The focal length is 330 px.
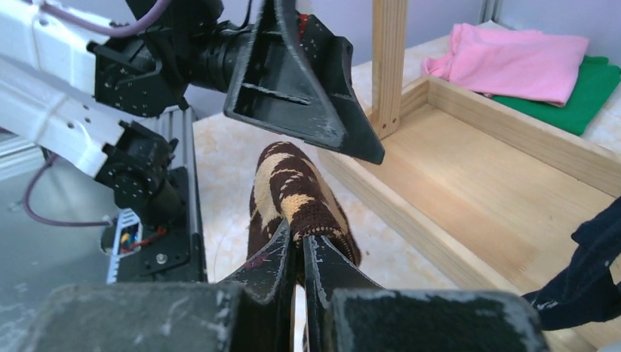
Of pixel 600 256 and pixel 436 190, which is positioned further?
pixel 436 190

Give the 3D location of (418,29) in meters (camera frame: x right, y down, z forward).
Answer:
(0.245, -0.333, 0.737)

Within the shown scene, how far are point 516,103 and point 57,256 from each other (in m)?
0.73

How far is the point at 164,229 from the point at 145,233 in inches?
1.30

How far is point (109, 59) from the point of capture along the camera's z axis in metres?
0.28

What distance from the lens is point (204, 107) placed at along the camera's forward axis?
727 millimetres

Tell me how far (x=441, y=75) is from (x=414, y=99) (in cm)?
9.2

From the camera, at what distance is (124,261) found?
454mm

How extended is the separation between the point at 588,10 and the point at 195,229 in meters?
0.75

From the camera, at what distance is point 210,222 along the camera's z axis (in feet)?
1.58

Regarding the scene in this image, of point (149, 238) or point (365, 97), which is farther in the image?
point (365, 97)

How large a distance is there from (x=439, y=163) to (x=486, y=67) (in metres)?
0.22

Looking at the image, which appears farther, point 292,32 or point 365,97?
point 365,97

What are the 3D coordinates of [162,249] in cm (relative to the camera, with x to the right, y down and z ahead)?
(-20.6, 10.2, 45.1)

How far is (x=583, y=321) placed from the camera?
221mm

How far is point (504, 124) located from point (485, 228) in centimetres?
16.6

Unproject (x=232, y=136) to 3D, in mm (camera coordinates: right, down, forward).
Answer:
(-147, -75, 619)

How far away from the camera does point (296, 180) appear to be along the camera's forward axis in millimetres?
133

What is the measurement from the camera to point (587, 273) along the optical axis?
0.519 ft

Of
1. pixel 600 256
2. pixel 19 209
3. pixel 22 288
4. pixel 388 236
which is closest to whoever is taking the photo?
pixel 600 256

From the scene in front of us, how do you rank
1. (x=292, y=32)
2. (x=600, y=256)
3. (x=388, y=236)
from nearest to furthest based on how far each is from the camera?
(x=600, y=256), (x=292, y=32), (x=388, y=236)

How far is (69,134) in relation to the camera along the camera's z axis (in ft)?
1.19

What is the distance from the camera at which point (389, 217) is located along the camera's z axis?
1.337 feet
